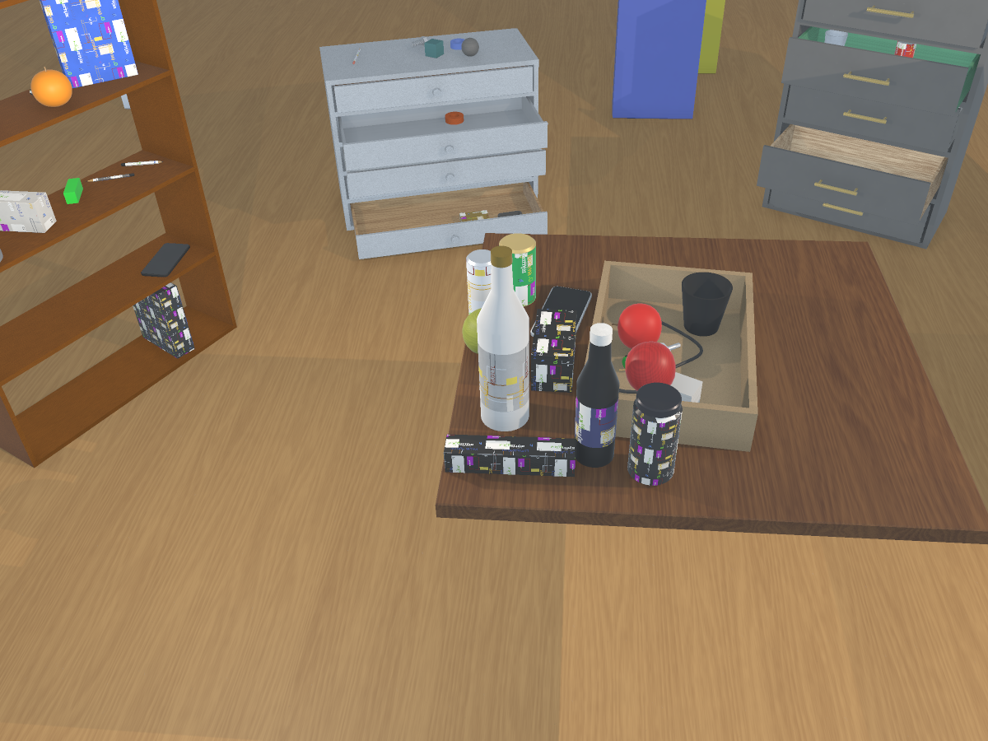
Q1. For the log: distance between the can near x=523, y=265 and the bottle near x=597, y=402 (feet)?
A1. 1.4 ft.

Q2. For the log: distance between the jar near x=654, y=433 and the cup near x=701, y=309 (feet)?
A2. 1.2 ft.

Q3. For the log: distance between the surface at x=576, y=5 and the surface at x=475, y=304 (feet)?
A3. 12.6 ft.

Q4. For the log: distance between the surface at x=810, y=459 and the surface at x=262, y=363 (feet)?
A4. 5.4 ft.

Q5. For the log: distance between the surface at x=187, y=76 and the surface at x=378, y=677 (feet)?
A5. 11.1 ft.

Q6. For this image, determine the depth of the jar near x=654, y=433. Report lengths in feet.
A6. 4.1 ft.

